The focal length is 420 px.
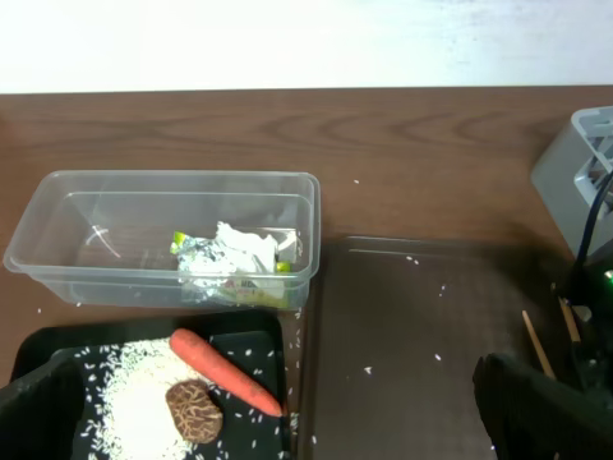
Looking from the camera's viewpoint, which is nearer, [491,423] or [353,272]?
[491,423]

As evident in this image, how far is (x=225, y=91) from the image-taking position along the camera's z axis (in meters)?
0.698

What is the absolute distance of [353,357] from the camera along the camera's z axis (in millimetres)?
440

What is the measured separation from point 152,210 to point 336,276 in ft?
0.795

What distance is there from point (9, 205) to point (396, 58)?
61.6cm

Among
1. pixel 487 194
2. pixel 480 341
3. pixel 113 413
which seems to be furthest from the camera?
pixel 487 194

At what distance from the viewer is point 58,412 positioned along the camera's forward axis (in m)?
0.082

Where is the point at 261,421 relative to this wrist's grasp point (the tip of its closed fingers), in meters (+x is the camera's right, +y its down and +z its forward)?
(-0.038, 0.152, 0.306)

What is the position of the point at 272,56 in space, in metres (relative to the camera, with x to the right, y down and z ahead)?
(-0.054, -0.273, 0.652)

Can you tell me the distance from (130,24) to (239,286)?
0.463 metres

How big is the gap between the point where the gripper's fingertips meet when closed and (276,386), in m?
0.350

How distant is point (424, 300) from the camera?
0.477 m

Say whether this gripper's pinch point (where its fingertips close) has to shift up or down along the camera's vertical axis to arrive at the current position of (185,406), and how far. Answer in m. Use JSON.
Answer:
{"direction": "down", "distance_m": 0.135}

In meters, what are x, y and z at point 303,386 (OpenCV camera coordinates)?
(-0.004, 0.158, 0.419)

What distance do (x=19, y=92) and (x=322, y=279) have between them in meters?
0.646

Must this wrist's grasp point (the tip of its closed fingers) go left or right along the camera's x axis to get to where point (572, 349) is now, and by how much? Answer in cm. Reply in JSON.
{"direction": "right", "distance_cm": 21.5}

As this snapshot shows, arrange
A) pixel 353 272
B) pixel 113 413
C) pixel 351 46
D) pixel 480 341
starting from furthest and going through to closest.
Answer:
pixel 351 46 → pixel 353 272 → pixel 480 341 → pixel 113 413

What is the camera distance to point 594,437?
6.4 centimetres

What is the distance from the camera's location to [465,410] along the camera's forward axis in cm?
41.1

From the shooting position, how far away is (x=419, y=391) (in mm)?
421

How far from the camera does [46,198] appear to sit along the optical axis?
0.453m

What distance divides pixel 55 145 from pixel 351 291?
517mm

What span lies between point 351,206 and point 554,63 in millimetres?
409

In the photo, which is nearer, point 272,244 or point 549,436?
point 549,436

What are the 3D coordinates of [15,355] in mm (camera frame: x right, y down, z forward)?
(-324, 140, 439)

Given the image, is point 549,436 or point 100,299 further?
point 100,299

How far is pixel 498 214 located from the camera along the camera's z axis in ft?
1.804
